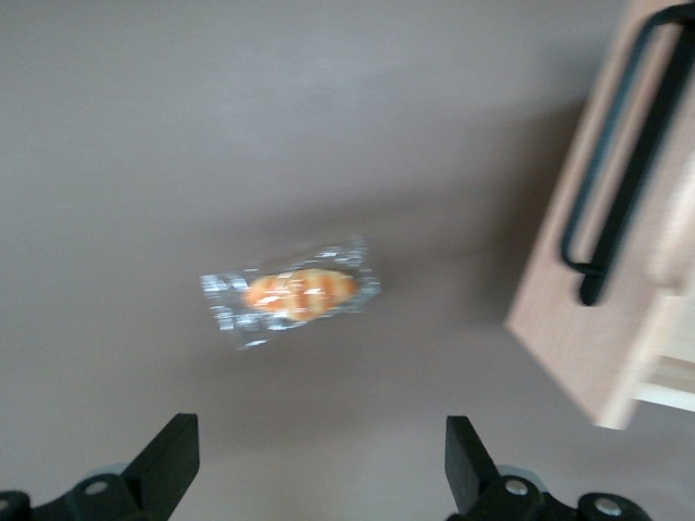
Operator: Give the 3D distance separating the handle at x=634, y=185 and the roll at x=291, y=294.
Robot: 35.7 cm
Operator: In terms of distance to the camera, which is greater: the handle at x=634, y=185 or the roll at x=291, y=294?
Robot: the roll
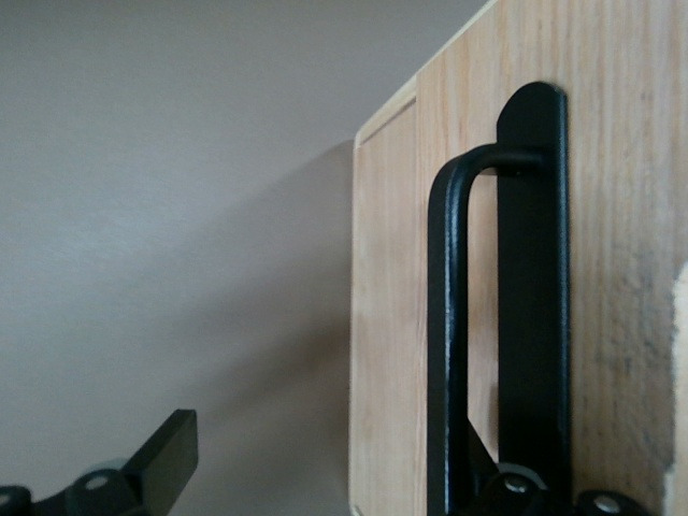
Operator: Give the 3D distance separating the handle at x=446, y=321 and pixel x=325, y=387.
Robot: 27.2 cm
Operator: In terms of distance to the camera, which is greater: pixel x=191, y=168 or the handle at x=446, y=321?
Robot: pixel x=191, y=168
